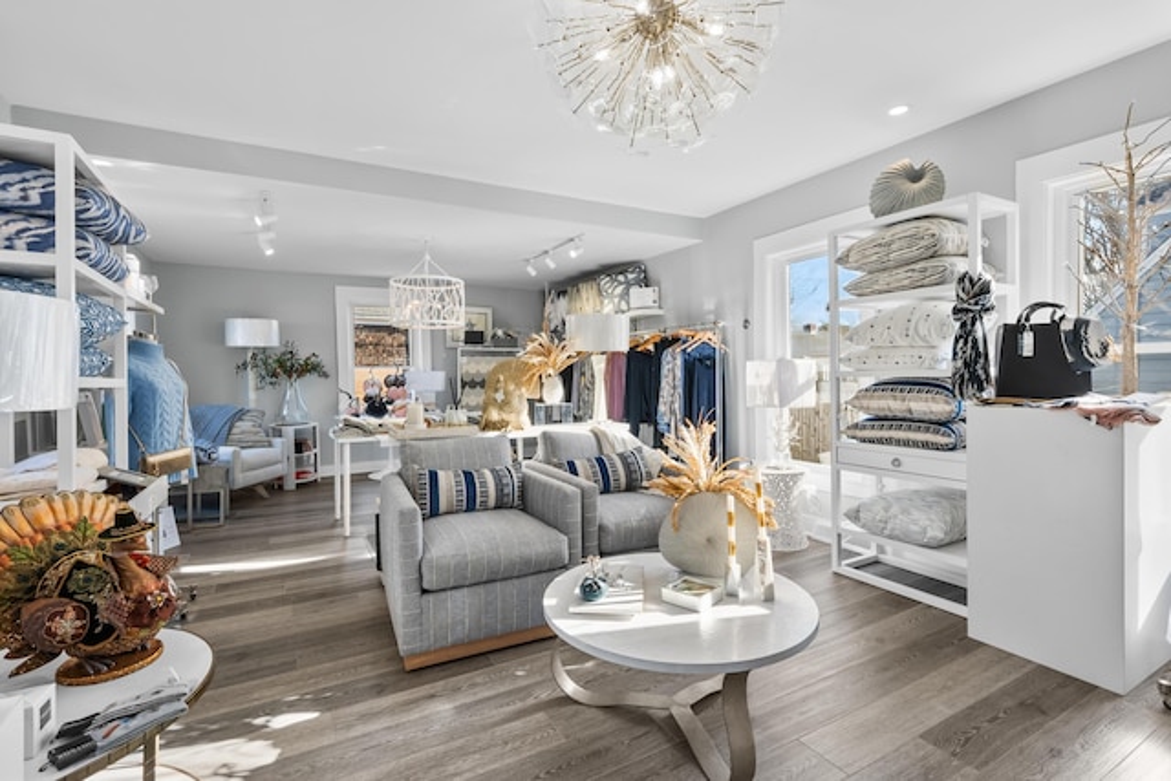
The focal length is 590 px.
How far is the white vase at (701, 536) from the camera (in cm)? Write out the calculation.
Opposite edges: (658, 536), (756, 536)
Physical span ≈ 32.4 cm
Span in the image = 756 - 658 = 98 px
Depth = focal length * physical span / span in the image = 590 * 32.4 / 98 = 195.1 cm
